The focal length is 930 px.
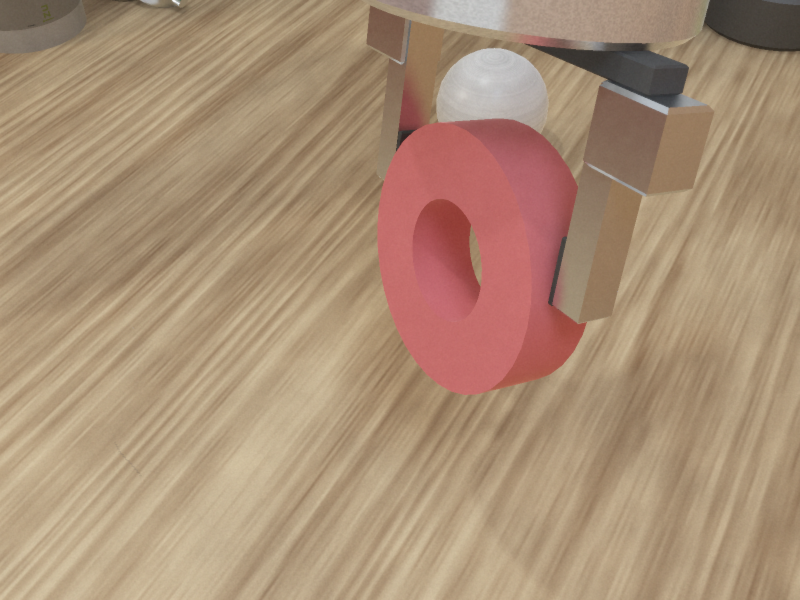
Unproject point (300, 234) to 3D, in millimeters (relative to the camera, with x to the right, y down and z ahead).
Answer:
(-46, -31, 433)

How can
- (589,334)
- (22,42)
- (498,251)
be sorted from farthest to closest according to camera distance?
(22,42) → (589,334) → (498,251)

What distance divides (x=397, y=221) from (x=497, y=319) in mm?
49

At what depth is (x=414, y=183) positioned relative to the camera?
0.246 meters

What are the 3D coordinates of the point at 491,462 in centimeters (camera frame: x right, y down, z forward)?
(3.3, 5.9, 33.9)

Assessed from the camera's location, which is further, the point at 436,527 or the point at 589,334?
the point at 589,334

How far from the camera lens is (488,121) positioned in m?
0.233

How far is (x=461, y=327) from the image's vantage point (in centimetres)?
23.7

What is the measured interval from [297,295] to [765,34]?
32.4 centimetres

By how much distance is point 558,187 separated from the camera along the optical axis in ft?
0.712

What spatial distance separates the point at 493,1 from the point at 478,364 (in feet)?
0.305

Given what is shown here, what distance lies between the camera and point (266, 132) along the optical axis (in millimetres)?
493

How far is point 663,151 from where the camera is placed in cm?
17.7

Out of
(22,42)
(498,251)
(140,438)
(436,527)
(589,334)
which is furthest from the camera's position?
(22,42)

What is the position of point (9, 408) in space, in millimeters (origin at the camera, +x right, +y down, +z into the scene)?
(-152, 42, 361)

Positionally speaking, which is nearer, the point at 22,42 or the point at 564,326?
the point at 564,326

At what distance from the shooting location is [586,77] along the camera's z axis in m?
0.526

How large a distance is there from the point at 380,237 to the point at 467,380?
0.053 metres

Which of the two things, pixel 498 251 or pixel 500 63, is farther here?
pixel 500 63

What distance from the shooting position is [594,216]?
0.641 ft

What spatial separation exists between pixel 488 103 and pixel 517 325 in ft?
0.771

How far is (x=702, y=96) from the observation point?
510mm

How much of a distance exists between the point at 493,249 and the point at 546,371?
3.6cm
